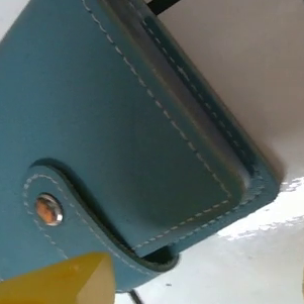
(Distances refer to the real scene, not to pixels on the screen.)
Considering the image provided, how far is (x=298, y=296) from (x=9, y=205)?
9.3cm

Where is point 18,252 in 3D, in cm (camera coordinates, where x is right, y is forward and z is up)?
(-4.3, 13.9, -3.3)

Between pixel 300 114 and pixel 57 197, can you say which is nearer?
pixel 300 114

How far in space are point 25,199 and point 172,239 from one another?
4.7 centimetres

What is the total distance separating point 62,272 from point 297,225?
0.06m

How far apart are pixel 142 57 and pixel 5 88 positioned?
46 millimetres

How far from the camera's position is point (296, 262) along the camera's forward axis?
0.367ft

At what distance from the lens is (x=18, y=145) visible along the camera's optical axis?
12.0cm

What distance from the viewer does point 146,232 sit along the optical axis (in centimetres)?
10.9

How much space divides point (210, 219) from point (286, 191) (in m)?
0.02

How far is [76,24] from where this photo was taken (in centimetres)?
9.4

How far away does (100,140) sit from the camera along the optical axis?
0.340ft

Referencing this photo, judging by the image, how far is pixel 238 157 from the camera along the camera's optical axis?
3.93 inches

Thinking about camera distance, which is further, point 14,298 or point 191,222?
point 191,222

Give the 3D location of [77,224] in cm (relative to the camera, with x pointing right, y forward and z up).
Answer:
(-2.1, 11.7, -2.0)

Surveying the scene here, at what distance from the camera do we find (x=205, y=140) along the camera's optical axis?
0.297ft

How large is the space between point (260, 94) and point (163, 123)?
0.03 m

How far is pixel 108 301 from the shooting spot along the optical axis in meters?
0.09

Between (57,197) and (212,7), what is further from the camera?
(57,197)

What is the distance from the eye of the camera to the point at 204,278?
0.13 m

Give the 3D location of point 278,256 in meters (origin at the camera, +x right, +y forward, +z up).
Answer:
(0.037, 0.114, -0.030)
